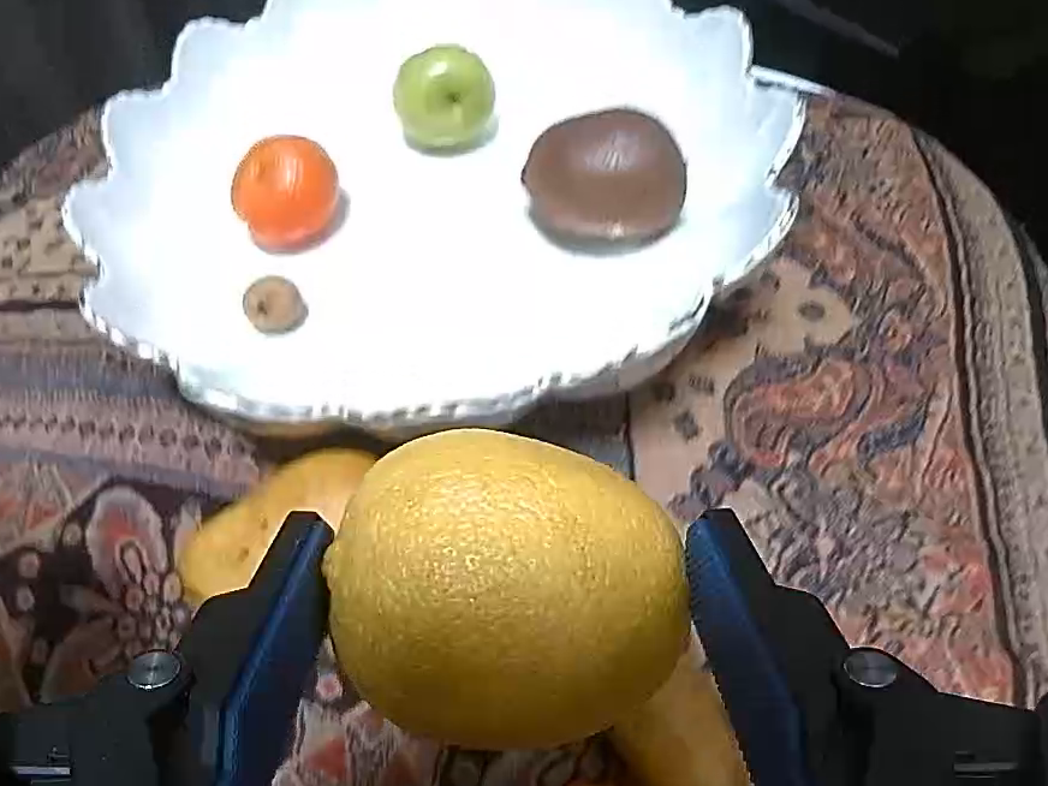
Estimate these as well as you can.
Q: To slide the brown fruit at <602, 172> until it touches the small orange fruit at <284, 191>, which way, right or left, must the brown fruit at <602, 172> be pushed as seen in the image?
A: Left
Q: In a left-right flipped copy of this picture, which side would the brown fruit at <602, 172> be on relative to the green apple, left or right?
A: Left
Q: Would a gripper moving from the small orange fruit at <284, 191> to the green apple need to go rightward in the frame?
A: Yes
